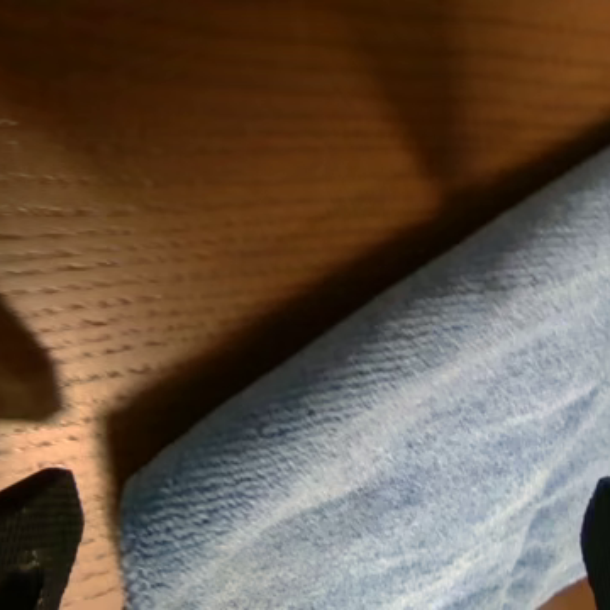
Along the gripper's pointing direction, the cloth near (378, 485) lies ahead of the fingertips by 45 millimetres.
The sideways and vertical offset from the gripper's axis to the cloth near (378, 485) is 15 millimetres right and 40 millimetres down.
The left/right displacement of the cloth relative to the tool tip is 15 millimetres right.
